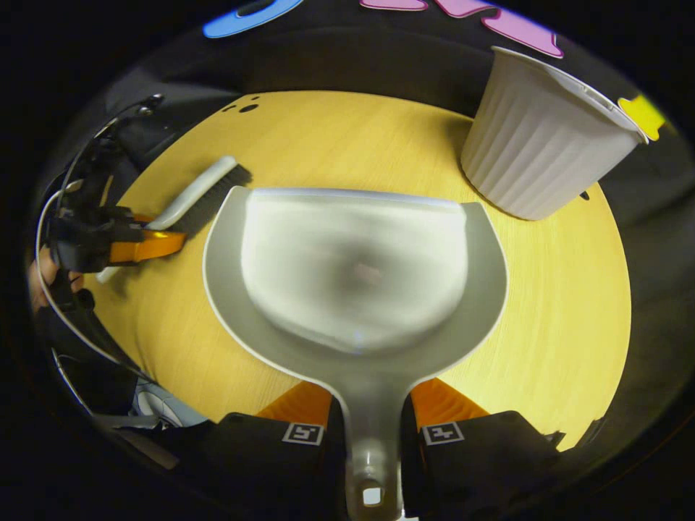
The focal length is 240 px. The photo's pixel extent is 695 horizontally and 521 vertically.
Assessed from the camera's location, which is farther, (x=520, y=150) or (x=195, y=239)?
(x=195, y=239)

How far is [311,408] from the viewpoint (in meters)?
0.090

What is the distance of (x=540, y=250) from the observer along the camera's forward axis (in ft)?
0.805

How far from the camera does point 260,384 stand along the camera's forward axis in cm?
20.2

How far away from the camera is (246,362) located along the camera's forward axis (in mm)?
211

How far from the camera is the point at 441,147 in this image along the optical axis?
0.335 metres

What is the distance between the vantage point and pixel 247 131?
391mm

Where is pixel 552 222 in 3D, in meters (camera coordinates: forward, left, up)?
(0.264, -0.332, 0.075)

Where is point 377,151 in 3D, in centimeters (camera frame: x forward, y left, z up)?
(33.2, -4.4, 19.9)

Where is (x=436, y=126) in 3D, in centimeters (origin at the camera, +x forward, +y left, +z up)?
(36.7, -17.0, 31.0)

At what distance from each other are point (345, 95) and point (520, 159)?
473 mm

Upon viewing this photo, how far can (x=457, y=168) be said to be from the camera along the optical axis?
31.2 centimetres

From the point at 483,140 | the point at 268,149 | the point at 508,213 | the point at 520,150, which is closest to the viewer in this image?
the point at 520,150

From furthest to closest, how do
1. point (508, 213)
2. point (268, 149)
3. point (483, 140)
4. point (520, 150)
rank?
point (268, 149) → point (508, 213) → point (483, 140) → point (520, 150)

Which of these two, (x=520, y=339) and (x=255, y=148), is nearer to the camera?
(x=520, y=339)

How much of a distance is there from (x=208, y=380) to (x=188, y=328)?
7.8 centimetres

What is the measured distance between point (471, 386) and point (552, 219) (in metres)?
0.322

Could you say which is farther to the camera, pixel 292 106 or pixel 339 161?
pixel 292 106

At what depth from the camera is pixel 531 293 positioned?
0.222 meters

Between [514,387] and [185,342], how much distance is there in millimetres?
407

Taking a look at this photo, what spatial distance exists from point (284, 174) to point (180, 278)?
22.9cm

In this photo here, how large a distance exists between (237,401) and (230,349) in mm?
72

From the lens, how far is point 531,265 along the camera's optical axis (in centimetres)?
23.8
